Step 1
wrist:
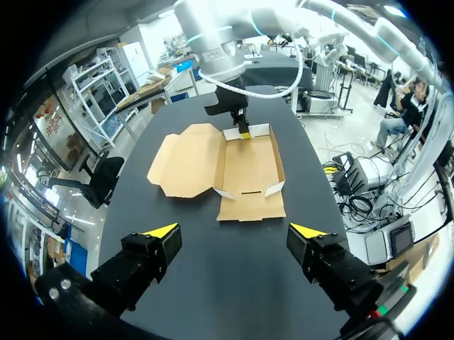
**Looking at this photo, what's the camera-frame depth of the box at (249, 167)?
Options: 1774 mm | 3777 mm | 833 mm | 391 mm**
391 mm

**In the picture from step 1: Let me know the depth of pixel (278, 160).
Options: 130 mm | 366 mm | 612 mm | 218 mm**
366 mm

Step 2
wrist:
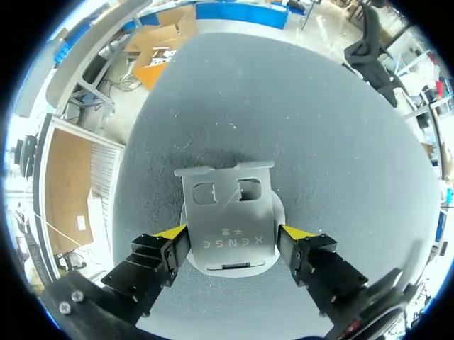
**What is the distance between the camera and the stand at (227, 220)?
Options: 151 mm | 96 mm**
96 mm

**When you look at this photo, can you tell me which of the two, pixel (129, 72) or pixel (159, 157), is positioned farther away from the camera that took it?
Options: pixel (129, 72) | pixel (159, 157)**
pixel (129, 72)

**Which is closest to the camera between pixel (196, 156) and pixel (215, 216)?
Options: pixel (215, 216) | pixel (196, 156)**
pixel (215, 216)

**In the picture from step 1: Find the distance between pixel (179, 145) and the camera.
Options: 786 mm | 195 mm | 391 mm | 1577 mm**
391 mm

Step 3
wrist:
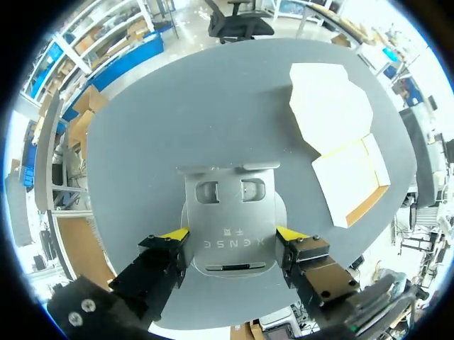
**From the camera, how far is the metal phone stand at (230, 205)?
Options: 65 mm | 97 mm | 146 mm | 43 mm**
97 mm

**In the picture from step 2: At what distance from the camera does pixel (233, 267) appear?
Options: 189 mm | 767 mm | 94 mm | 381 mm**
94 mm

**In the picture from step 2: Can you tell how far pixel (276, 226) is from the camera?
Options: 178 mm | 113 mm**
113 mm

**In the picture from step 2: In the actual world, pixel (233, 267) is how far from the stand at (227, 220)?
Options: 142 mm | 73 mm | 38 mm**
38 mm

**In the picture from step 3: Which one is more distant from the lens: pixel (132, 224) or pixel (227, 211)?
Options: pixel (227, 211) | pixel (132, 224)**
pixel (132, 224)

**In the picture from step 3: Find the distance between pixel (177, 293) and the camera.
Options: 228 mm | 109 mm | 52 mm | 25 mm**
228 mm

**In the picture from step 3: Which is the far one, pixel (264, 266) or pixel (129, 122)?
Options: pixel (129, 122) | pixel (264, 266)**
pixel (129, 122)

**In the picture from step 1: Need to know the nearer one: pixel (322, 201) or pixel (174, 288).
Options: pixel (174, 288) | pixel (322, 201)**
pixel (174, 288)

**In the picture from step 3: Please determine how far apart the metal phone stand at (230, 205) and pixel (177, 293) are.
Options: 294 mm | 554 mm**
294 mm

